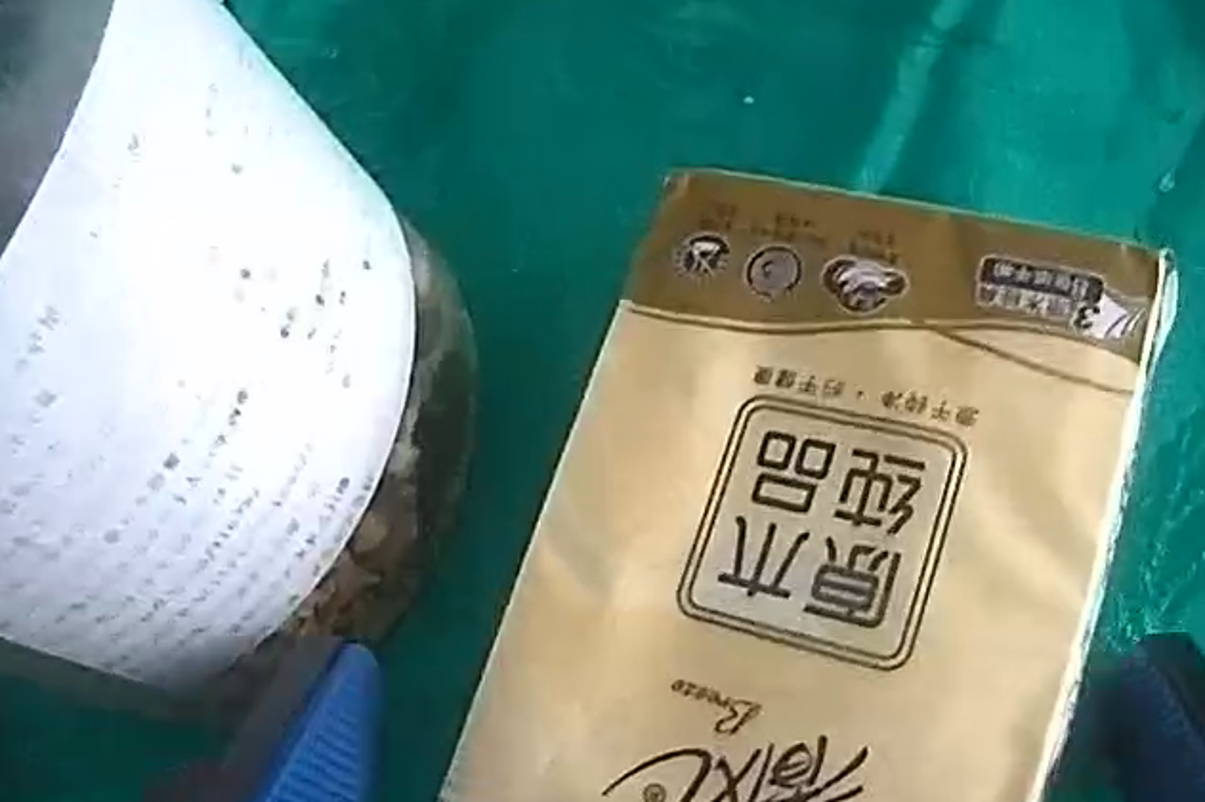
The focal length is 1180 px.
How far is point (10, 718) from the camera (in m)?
0.14
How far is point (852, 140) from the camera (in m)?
0.15
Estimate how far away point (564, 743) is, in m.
0.10
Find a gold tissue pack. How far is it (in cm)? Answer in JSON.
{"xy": [780, 676], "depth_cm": 10.2}
